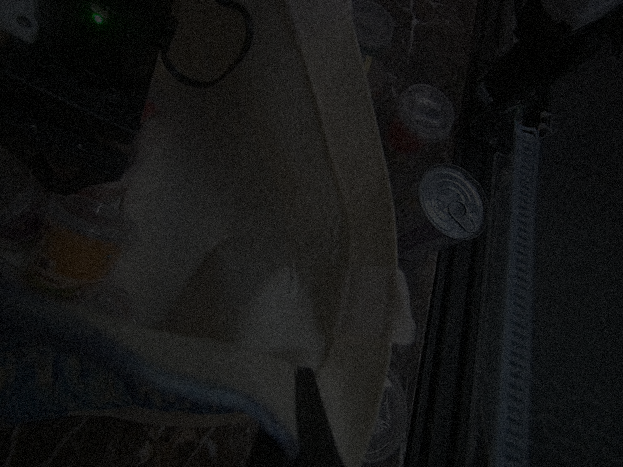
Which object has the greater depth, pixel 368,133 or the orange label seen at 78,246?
The orange label seen at 78,246 is the more distant one.
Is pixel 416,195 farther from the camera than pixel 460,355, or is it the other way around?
I think pixel 460,355.
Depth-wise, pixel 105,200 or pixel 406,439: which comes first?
The closer one is pixel 105,200.
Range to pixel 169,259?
That's 26 cm.
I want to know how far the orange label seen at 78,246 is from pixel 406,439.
Straight line: 34 cm.
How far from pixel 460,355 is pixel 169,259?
Best guess: 33 cm.
